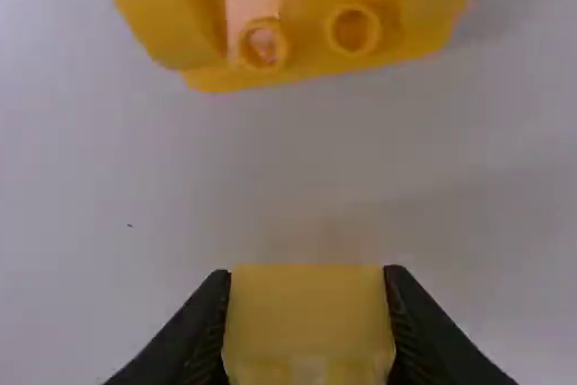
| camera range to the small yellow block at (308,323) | 80 millimetres. |
